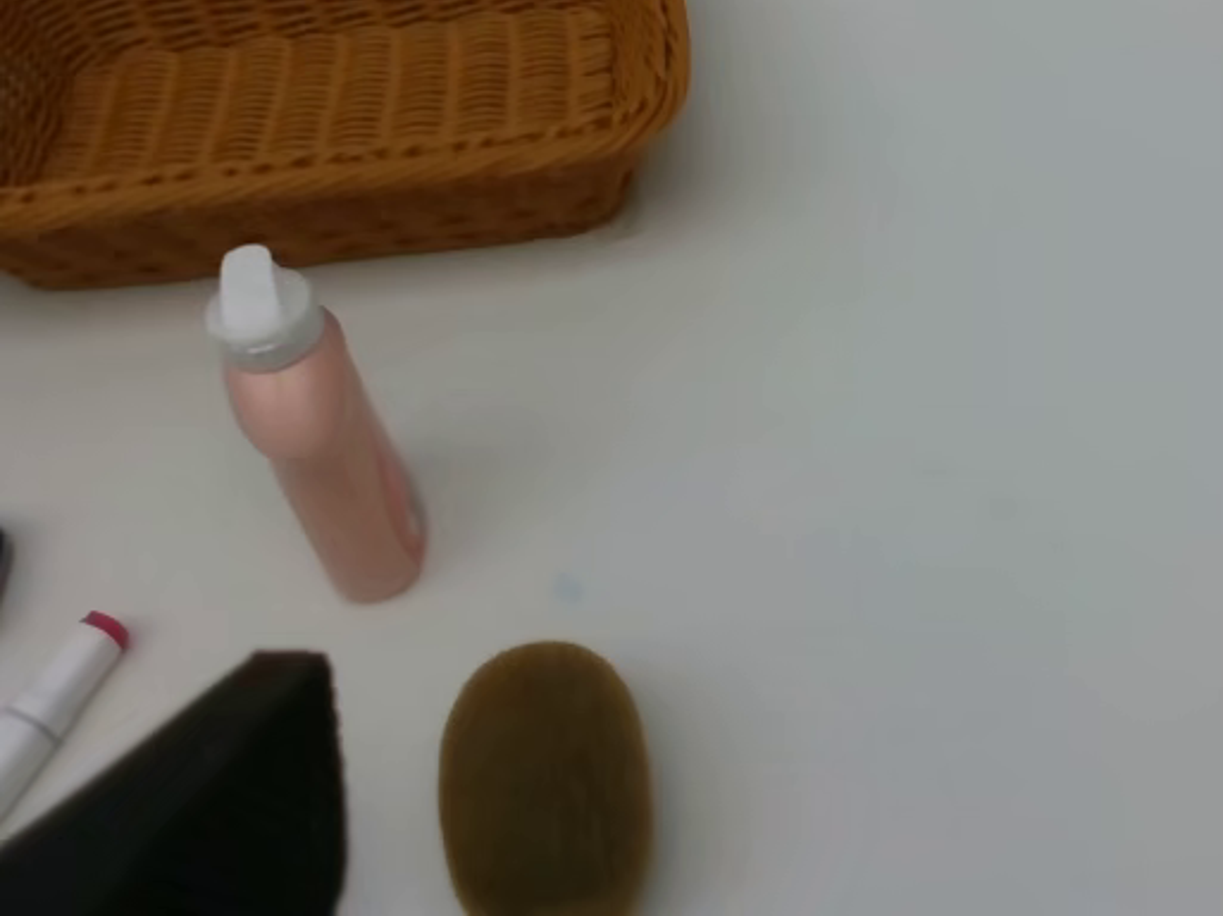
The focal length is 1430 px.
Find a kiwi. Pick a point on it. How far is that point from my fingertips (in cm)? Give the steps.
Where the fingertips would meet: at (813, 721), depth ≈ 12.0 cm
Kiwi: at (542, 774), depth ≈ 36.6 cm
Forward = object depth - fingertip depth = 36.6 - 12.0 = 24.6 cm
Right of the fingertips ≈ -5.9 cm
Down from the fingertips ≈ 7.6 cm
Total distance = √(forward² + right² + down²) = √(24.6² + (-5.9)² + 7.6²) = 26.4 cm
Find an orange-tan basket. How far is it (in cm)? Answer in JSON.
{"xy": [332, 58], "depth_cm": 62.7}
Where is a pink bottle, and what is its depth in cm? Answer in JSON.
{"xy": [323, 437], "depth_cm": 38.4}
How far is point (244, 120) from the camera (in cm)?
60.5
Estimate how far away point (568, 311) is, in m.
0.52
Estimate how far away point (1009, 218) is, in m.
0.53
